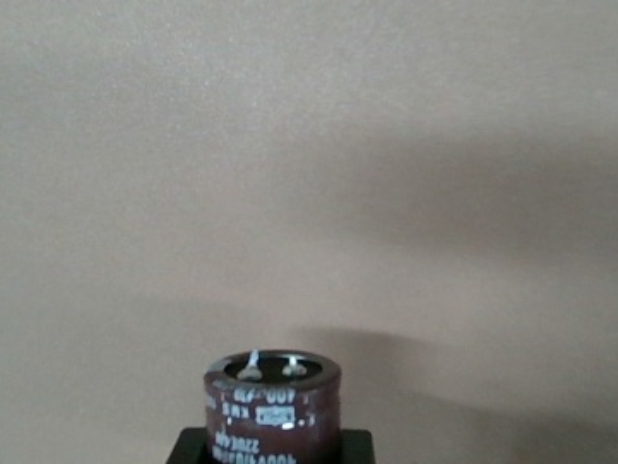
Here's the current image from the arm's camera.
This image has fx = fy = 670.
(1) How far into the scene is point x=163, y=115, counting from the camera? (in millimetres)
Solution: 193 millimeters
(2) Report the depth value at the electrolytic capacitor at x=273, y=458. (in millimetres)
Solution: 132 millimeters
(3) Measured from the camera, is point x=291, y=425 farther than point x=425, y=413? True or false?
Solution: False
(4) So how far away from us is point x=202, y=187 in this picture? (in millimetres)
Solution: 193 millimeters
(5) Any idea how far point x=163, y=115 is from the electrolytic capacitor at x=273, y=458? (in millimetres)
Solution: 105 millimeters
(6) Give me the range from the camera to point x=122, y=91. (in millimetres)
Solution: 195 millimeters
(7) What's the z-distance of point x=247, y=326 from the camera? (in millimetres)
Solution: 197 millimeters
